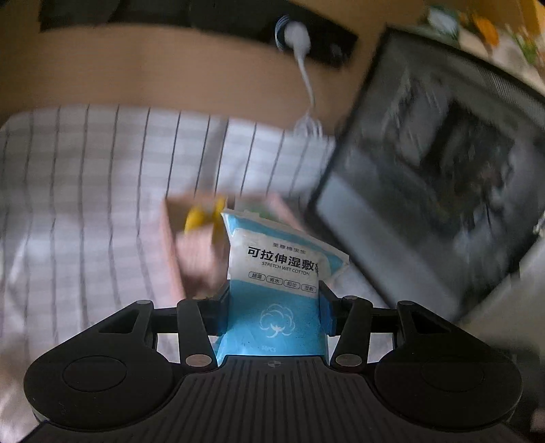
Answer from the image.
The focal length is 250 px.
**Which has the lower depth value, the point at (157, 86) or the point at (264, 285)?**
point at (264, 285)

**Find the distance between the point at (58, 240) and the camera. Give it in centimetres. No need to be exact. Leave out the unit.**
27

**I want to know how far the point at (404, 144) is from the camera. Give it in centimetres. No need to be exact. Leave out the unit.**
33

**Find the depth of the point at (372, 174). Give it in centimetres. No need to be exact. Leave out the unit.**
39

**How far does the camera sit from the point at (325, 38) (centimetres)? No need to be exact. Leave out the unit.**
34

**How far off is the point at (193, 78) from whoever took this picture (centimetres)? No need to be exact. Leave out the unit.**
32

